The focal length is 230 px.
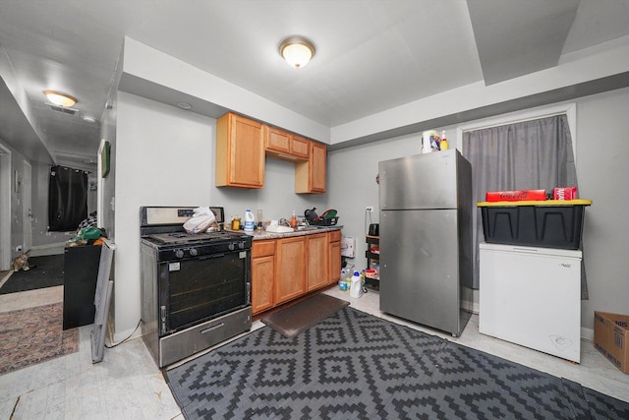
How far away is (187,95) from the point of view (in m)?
2.31

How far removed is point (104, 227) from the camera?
3.31m

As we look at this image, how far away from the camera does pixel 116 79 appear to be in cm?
227

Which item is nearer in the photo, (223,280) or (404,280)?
(223,280)

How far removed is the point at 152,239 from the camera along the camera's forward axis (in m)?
2.05

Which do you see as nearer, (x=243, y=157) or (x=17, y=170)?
(x=243, y=157)

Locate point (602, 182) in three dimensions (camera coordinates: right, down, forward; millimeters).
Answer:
(2724, -260, 2168)

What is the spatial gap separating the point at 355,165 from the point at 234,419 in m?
3.56

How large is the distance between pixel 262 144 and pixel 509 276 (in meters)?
3.05

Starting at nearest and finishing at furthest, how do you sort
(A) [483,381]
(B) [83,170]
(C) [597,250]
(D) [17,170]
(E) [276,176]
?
(A) [483,381] → (C) [597,250] → (E) [276,176] → (D) [17,170] → (B) [83,170]

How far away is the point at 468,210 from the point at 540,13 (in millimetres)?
1694

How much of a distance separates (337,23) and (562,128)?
2.49m

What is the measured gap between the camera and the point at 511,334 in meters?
2.12

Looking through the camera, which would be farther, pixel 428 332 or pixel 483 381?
pixel 428 332

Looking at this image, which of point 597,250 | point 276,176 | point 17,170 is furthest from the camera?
point 17,170

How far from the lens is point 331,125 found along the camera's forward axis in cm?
396

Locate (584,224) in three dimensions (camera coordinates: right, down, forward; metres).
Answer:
(2.62, 0.14, 2.23)

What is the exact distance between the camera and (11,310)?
8.71 ft

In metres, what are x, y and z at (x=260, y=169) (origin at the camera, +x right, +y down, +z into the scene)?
(-0.70, -0.53, 3.02)

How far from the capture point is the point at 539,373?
1.73 meters

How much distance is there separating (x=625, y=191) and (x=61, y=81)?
591 cm

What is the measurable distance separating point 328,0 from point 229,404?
2.74 metres

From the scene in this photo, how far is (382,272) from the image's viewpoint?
268 centimetres
